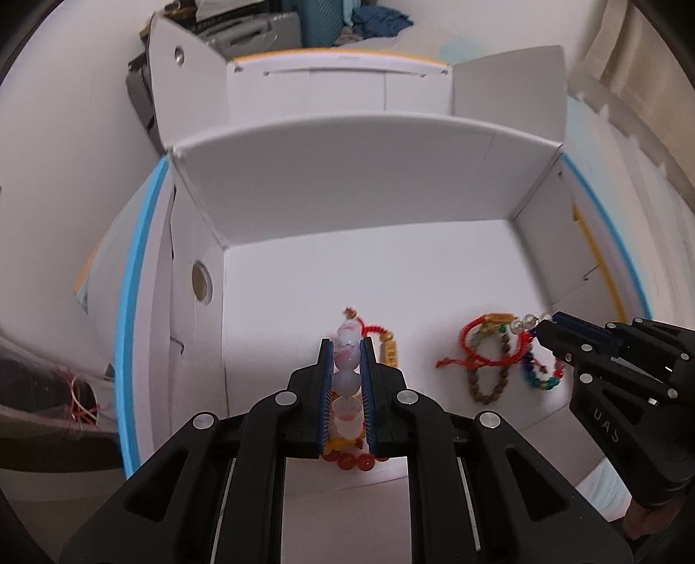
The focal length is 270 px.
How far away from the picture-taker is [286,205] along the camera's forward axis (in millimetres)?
206

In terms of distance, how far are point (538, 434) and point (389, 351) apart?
17.5cm

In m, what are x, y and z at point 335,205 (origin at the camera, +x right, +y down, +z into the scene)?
(-0.008, -0.067, 0.217)

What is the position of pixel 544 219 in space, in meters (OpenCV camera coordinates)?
(0.211, -0.069, 0.221)

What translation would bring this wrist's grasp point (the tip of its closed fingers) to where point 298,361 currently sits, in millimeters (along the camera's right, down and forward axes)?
(-36, 24, 68)

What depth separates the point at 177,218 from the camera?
14.6 cm

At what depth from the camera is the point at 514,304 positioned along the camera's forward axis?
0.740ft

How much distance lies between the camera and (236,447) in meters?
0.060

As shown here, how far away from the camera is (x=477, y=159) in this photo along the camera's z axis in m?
0.186

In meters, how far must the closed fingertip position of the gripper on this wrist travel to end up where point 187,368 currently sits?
0.098

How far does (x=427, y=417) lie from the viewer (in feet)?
0.211

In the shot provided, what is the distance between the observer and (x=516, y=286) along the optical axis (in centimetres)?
23.3

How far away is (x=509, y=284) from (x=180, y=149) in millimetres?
303

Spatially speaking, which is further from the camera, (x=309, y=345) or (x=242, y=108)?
(x=242, y=108)

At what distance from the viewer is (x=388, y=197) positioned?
0.219 m

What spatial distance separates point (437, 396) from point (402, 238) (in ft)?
0.481

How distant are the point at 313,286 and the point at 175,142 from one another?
0.160m

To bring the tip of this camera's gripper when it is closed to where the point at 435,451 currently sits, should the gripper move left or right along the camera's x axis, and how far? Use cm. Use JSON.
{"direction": "right", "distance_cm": 2.1}

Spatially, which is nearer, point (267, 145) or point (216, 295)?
point (267, 145)

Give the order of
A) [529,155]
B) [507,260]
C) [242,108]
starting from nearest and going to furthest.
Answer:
[529,155] → [507,260] → [242,108]

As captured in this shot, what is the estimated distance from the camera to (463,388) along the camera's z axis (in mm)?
192

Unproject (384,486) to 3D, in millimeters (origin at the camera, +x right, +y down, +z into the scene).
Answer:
(30, 154, 159)

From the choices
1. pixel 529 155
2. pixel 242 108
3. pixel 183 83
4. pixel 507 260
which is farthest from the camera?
pixel 242 108

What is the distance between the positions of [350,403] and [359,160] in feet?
0.517

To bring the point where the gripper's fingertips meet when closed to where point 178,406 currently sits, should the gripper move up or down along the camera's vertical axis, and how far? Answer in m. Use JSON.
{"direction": "down", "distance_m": 0.032}

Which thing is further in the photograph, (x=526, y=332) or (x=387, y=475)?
(x=526, y=332)

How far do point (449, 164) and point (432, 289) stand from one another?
0.358 ft
